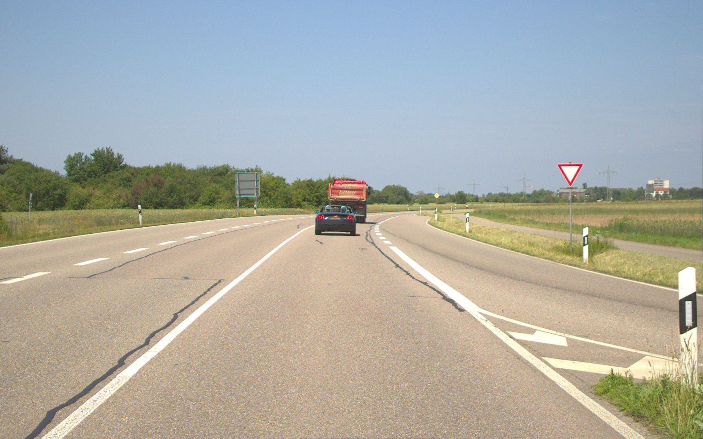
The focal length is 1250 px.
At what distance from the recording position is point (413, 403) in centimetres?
938

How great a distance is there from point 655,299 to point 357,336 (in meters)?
8.64

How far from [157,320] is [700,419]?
28.2 feet

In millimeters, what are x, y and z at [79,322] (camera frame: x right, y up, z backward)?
(-3171, -1254, -14760)

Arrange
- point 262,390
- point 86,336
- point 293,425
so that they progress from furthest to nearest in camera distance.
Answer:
1. point 86,336
2. point 262,390
3. point 293,425

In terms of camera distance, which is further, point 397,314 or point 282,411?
point 397,314

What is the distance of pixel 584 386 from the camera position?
1041cm

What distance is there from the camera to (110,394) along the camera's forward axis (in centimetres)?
958

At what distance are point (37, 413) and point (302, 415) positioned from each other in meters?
1.85

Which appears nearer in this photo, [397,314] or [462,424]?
[462,424]

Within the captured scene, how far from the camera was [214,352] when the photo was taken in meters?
12.3

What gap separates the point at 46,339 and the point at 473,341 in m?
4.54

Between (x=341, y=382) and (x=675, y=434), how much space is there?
10.9ft

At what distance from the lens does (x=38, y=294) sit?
18729mm

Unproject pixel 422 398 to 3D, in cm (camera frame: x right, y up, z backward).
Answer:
(56, -140, -963)

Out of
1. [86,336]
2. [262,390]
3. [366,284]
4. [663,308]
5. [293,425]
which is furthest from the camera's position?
[366,284]

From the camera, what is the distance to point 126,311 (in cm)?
1618

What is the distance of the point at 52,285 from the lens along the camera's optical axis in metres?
20.7

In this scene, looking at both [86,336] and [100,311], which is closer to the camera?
[86,336]

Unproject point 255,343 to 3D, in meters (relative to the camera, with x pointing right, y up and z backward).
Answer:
(-0.98, -1.32, -13.01)

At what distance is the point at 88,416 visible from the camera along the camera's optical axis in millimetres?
8671

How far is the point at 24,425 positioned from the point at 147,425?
2.61 feet

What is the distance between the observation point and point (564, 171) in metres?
40.2
